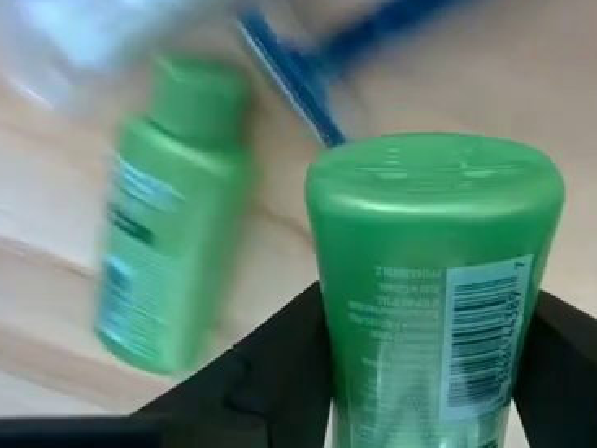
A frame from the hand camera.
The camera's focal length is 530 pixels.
Does the point at column 332, row 26 appear closer to the camera than the bright green mini bottle near column 428, row 303 in this picture? Yes or no?
no
Camera distance of the point at column 456, row 202 (centimeters)?
6.7
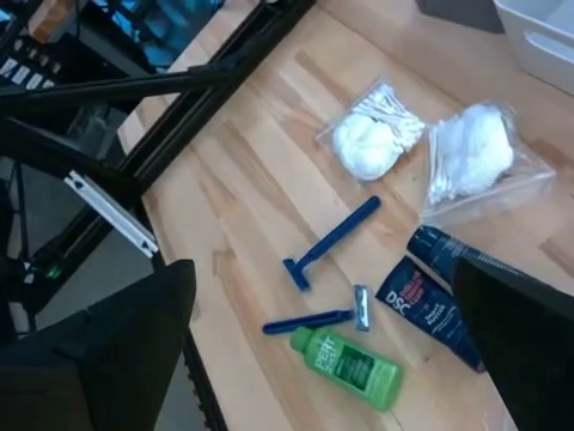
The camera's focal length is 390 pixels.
Does the point at column 46, row 412 appear closer to the camera than the small dark tube near column 429, row 308 in this picture? Yes or no?
yes
Camera distance of the bright green mini bottle near column 347, row 366 (centimeters)?
30.7
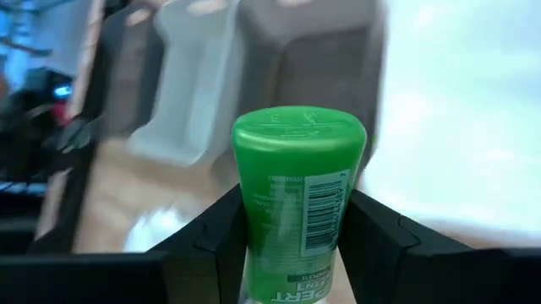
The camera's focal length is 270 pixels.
Does the point at column 13, row 111 appear closer to the camera than the bright green mini bottle near column 297, row 194 in this picture? Yes or no?
no
Camera distance of the point at column 246, row 229 (centimeters)?
9.1
